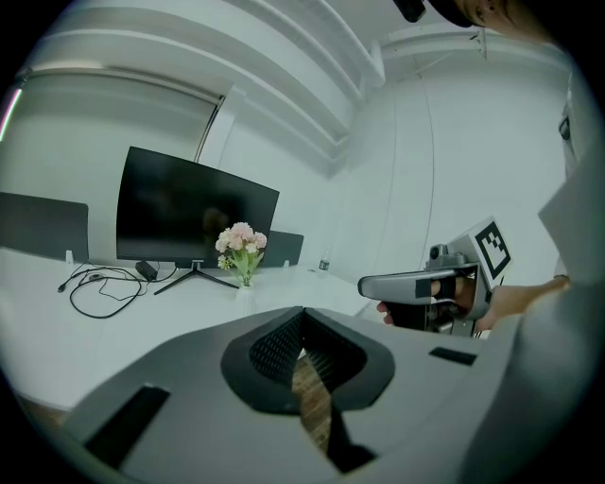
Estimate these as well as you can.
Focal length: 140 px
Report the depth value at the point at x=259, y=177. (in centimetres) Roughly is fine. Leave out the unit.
79
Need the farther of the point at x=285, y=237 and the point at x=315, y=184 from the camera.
point at x=315, y=184
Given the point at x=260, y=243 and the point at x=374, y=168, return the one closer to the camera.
point at x=260, y=243
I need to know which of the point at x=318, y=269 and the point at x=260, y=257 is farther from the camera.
point at x=318, y=269
